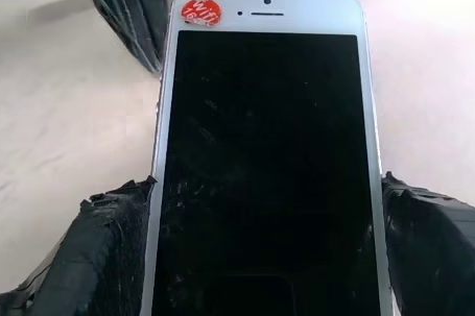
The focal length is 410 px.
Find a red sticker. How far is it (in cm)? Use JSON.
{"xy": [199, 11], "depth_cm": 12.6}
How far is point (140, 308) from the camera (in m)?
0.088
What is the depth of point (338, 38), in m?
0.119
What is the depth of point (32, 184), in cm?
17.1
